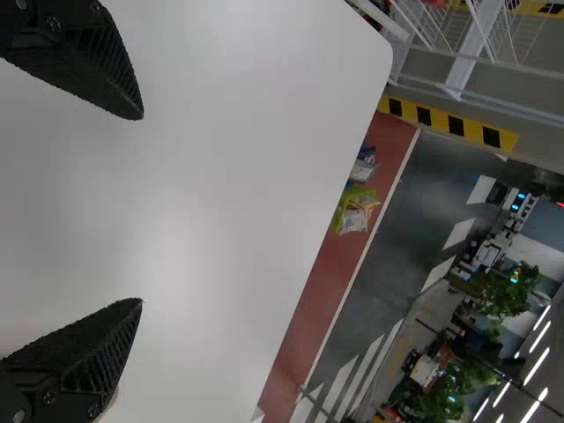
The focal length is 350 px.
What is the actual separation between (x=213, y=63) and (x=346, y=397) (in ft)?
20.907

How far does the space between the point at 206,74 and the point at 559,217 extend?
14.974 meters

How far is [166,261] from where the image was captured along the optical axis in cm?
35.3

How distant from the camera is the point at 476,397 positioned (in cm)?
1055.1

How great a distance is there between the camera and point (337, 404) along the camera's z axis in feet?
17.629

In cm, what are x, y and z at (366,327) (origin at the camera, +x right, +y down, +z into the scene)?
(111.4, 157.0, 453.8)

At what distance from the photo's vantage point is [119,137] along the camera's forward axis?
0.858 ft

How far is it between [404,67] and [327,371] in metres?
3.481

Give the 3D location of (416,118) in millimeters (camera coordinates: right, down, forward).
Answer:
(798, -531, 2039)

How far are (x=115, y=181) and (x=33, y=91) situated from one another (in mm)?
85

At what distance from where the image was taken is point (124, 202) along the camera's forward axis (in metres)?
0.289

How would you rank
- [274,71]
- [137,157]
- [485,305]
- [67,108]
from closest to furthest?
[67,108]
[137,157]
[274,71]
[485,305]

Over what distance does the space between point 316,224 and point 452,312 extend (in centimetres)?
1042.8

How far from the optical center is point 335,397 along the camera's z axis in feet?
16.567

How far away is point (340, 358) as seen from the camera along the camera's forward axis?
428.8cm

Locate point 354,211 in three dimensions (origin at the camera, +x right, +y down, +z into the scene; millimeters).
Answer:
(438, 23, 2075)

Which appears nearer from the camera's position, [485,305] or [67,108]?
[67,108]

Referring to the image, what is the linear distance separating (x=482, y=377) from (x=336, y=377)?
8.766 meters

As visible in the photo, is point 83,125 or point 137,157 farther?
point 137,157

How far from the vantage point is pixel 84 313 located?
0.308 metres

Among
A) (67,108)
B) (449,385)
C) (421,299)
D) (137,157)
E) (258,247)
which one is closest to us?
(67,108)

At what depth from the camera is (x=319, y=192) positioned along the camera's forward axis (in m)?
0.508

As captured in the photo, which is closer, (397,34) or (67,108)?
(67,108)
